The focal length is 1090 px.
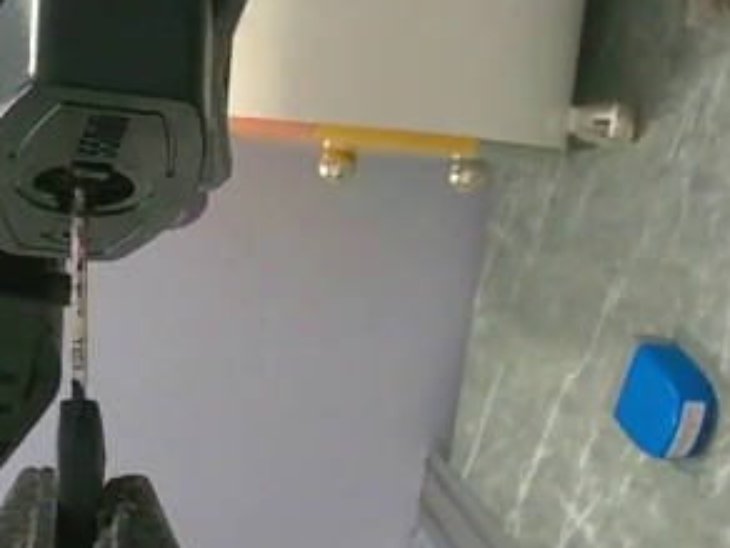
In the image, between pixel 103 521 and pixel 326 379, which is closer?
pixel 103 521

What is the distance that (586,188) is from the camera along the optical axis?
2.135ft

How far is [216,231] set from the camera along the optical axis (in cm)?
76.4

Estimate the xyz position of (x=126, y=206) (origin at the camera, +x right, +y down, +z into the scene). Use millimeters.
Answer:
(-32, -9, 142)

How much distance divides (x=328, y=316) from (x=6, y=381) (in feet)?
1.573

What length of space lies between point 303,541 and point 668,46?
459 millimetres

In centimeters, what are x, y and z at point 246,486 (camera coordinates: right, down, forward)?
(-9.2, 16.3, 82.4)

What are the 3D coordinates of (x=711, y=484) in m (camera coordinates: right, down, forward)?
(0.150, 0.095, 0.517)

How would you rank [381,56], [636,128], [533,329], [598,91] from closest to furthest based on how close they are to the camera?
[381,56], [636,128], [598,91], [533,329]

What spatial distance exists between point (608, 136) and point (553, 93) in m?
0.037

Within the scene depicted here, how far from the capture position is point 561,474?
65.4 cm

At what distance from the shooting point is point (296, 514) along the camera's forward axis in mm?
840

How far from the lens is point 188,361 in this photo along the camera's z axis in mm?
786

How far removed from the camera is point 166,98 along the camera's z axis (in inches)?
4.83

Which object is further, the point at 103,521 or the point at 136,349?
the point at 136,349

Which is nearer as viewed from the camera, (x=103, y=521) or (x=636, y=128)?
(x=103, y=521)

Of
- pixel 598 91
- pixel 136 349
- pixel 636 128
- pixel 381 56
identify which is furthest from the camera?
pixel 136 349

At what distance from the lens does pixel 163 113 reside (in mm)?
125

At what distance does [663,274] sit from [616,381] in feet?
0.224

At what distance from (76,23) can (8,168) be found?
0.023 meters

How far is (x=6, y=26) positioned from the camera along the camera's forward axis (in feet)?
0.432

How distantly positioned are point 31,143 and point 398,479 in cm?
74.8

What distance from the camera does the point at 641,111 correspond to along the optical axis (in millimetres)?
602
